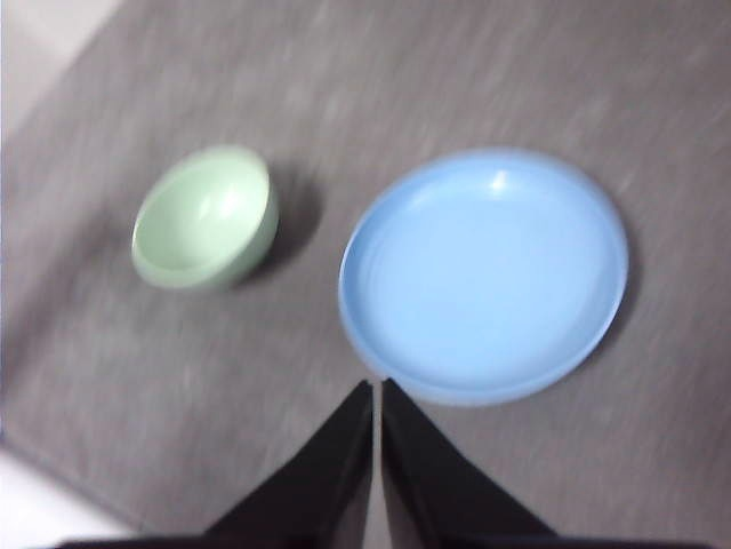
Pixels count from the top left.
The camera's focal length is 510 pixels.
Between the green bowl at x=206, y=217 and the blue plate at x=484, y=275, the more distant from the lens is the green bowl.
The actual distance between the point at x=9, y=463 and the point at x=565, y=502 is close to 47 cm.
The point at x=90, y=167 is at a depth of 63 cm.
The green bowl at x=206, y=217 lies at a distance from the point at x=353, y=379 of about 23 cm.
